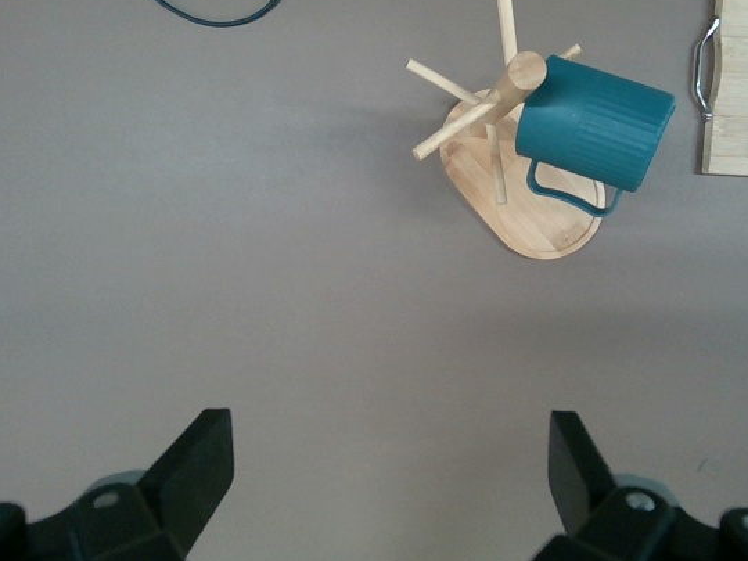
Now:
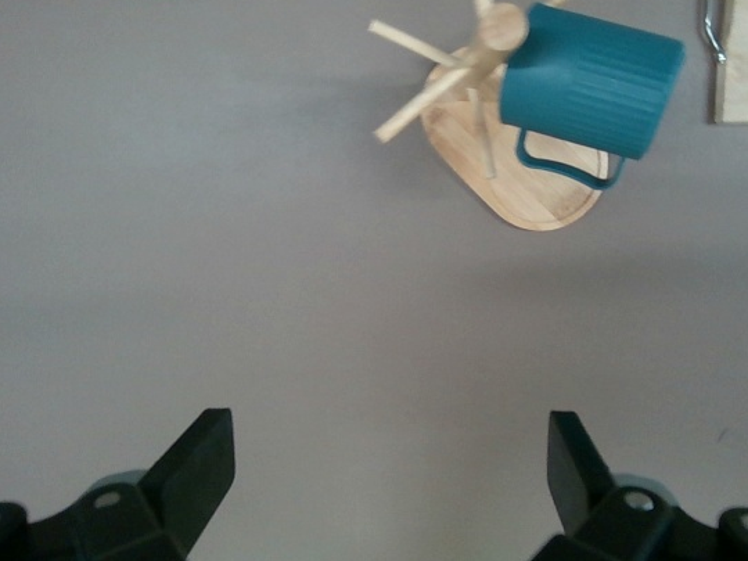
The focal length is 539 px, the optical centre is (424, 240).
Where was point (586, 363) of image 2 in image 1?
[577, 387]
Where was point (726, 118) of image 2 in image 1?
[712, 169]
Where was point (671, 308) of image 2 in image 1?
[657, 339]
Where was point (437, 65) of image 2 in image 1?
[458, 104]
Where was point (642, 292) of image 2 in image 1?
[631, 323]
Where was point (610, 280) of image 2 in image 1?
[602, 310]
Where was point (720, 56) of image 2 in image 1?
[708, 114]
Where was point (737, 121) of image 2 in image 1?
[722, 172]
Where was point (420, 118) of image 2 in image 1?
[439, 149]
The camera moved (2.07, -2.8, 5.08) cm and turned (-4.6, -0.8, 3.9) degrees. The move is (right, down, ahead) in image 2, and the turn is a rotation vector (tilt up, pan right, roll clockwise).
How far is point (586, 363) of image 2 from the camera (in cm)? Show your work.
In image 1: (577, 387)
Lens distortion: small
Without the rotation = (577, 387) rotated by (4.6, 0.8, -3.9) degrees = (590, 331)
Shift in y = 331 − 363 = -32 px
Pixels from centre = 331 − 240 = 91 px
Depth = (focal length × move down − pixels from centre × move ahead) ÷ shift = (539 × (-2.8) − 91 × 5.08) ÷ (-32) = (-1509.2 − 462.28) ÷ (-32) = -1971.48 ÷ (-32) = 61.6 cm
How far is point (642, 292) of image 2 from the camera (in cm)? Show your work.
In image 1: (631, 323)
Lens distortion: small
Without the rotation = (631, 323) rotated by (4.6, 0.8, -3.9) degrees = (642, 265)
Shift in y = 265 − 292 = -27 px
Pixels from centre = 265 − 240 = 25 px
Depth = (focal length × move down − pixels from centre × move ahead) ÷ shift = (539 × (-2.8) − 25 × 5.08) ÷ (-27) = (-1509.2 − 127) ÷ (-27) = -1636.2 ÷ (-27) = 60.6 cm
